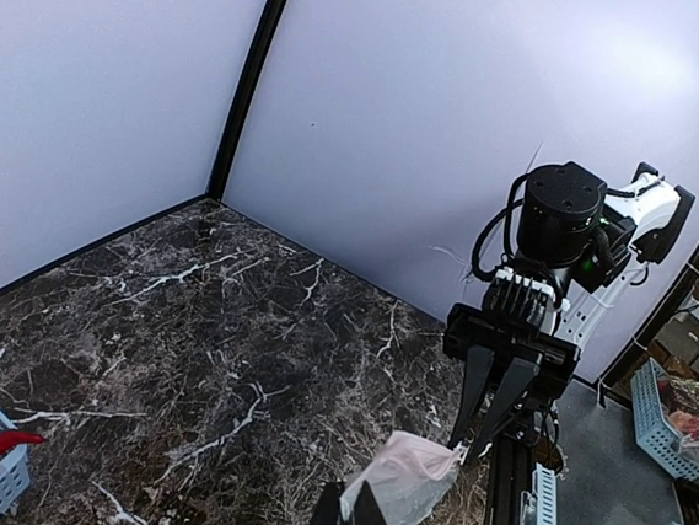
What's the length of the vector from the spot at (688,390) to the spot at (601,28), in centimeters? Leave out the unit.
78.1

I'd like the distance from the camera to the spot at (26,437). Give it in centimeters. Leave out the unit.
24.5

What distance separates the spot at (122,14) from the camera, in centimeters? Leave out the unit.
46.2

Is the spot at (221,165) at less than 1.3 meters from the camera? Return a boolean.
true

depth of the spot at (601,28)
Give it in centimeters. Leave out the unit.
59.1

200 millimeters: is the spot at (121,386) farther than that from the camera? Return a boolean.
true

